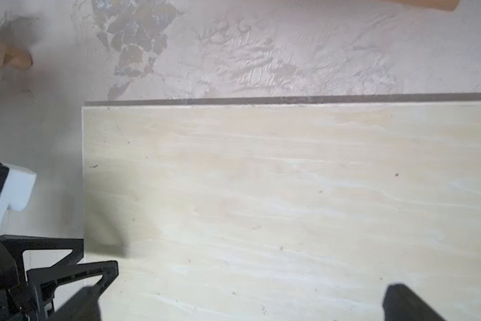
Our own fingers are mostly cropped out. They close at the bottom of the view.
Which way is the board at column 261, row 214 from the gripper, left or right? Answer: Right
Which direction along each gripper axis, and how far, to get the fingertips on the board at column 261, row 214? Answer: 0.6 in to the right / 3.7 in down / 5.9 in forward
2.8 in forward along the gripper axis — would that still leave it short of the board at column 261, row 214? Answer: Yes
